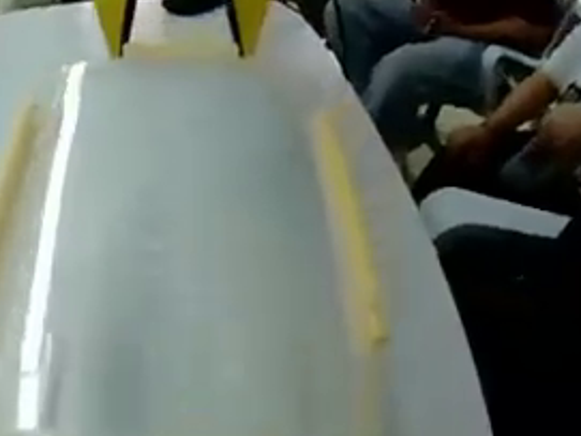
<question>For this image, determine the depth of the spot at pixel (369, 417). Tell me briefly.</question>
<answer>Roughly 23.4 cm from the viewpoint.</answer>
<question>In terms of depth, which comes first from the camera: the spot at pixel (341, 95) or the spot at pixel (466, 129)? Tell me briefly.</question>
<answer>The spot at pixel (341, 95), I think.</answer>
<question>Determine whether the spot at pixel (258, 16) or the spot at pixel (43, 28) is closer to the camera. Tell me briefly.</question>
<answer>the spot at pixel (258, 16)</answer>
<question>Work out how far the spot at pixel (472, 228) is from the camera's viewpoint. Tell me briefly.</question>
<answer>I'd estimate 49.7 cm.</answer>
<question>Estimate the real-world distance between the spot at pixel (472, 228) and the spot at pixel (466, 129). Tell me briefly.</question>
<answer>About 60.5 cm.</answer>
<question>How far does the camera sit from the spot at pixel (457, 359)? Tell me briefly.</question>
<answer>27.3 cm.</answer>
